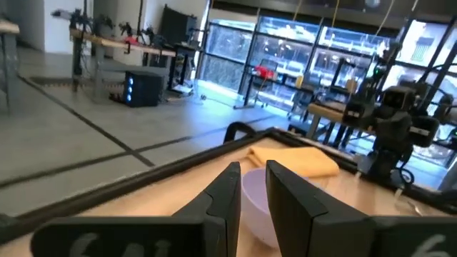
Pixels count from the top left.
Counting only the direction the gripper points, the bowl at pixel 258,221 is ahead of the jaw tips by 150 mm.
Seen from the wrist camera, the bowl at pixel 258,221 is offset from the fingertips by 26 mm right.
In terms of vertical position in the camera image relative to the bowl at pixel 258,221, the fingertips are further up.
